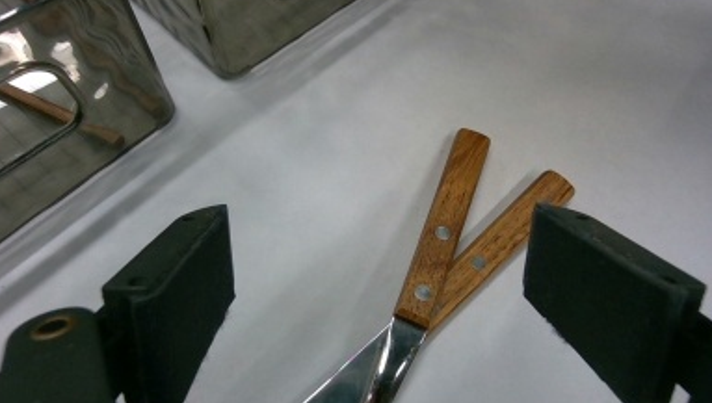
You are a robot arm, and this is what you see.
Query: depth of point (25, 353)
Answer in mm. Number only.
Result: 54
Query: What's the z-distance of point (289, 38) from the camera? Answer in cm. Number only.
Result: 20.9
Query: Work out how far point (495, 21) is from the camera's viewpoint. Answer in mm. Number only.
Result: 239
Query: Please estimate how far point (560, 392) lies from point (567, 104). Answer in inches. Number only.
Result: 5.7
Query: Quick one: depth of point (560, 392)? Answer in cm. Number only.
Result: 15.5
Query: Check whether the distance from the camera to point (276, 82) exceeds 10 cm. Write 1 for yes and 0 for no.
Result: 1
